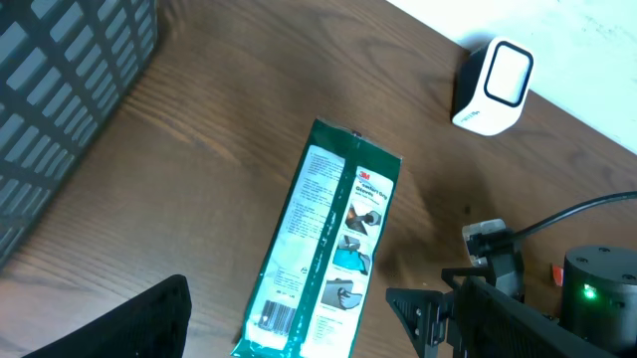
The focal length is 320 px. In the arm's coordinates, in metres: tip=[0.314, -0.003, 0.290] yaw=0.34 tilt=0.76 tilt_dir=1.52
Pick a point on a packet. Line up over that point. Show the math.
Packet: pixel (306, 304)
Going straight down, the gripper lands at: (229, 264)
Gap right in the image ≈ 0.086 m
Gap up in the image ≈ -0.044 m
Image right, in the arm's axes = (cos(yaw), sin(yaw)) = (cos(0.34), sin(0.34)) = (0.943, 0.333)
Image up, in the arm's axes = (-sin(yaw), cos(yaw)) = (-0.333, 0.943)
Move = gap right · image right + gap up · image up = 0.086 · (0.943, 0.333) + (-0.044) · (-0.333, 0.943) = (0.096, -0.013) m
New position = tip + move = (0.314, -0.003) + (0.096, -0.013) = (0.410, -0.016) m
Length of the move = √(0.096² + (-0.013)²) = 0.097 m
Already lined up (within 0.02 m)? 0.097 ≥ 0.02, so no
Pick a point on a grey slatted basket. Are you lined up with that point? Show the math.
Grey slatted basket: pixel (78, 43)
Going straight down, the gripper lands at: (229, 264)
Gap right in the image ≈ -0.121 m
Gap up in the image ≈ 0.144 m
Image right, in the arm's axes = (cos(yaw), sin(yaw)) = (cos(0.34), sin(0.34)) = (0.943, 0.333)
Image up, in the arm's axes = (-sin(yaw), cos(yaw)) = (-0.333, 0.943)
Move = gap right · image right + gap up · image up = -0.121 · (0.943, 0.333) + 0.144 · (-0.333, 0.943) = (-0.162, 0.095) m
New position = tip + move = (0.314, -0.003) + (-0.162, 0.095) = (0.152, 0.092) m
Length of the move = √((-0.162)² + 0.095²) = 0.188 m
Lined up (within 0.02 m)? 0.188 ≥ 0.02, so no
